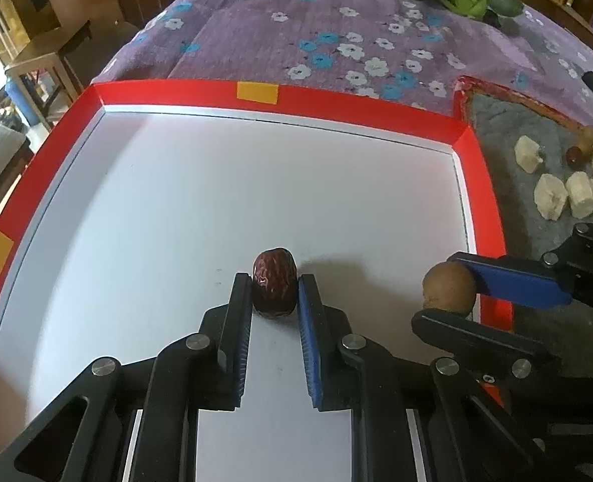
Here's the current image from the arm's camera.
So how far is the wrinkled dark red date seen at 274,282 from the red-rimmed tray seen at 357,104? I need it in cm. 11.6 cm
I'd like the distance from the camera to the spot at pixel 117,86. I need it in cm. 16.5 cm
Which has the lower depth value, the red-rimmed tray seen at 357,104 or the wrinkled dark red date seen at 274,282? the wrinkled dark red date
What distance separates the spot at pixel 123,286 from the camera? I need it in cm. 13.2 cm
